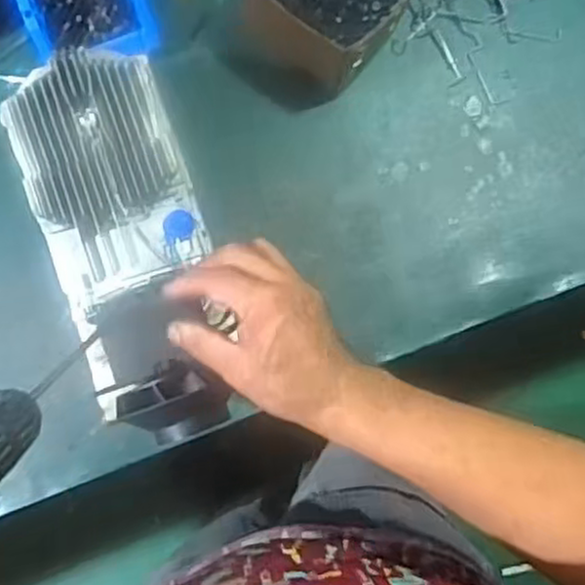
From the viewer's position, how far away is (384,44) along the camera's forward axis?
76.7cm

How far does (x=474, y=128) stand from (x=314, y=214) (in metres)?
0.20

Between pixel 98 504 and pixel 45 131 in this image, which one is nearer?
pixel 45 131

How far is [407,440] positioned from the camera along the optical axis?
17.88 inches

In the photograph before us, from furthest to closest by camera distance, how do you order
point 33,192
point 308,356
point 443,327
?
point 443,327 → point 33,192 → point 308,356

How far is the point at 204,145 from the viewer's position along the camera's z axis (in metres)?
0.75

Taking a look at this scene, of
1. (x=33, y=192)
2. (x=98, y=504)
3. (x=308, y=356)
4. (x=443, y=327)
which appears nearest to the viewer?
(x=308, y=356)

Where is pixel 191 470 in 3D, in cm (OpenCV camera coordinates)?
(-19.4, 33.8, 142.4)

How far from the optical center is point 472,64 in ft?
2.55

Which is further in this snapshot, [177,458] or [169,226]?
[177,458]

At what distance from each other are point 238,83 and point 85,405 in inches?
14.30

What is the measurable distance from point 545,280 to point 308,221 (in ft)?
0.83

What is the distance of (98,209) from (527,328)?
113.0cm

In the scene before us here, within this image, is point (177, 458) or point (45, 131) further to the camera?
point (177, 458)

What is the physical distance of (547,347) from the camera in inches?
59.05

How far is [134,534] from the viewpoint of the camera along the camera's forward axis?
1.39 meters

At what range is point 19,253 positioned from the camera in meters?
0.75

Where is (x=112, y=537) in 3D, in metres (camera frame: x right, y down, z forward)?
(-0.333, 0.450, 1.379)

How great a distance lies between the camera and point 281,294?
1.579ft

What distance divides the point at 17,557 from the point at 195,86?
943 mm

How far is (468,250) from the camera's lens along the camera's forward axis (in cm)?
76.6

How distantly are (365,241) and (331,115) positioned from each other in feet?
0.45

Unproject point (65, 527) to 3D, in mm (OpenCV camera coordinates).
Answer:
(-409, 422, 1342)
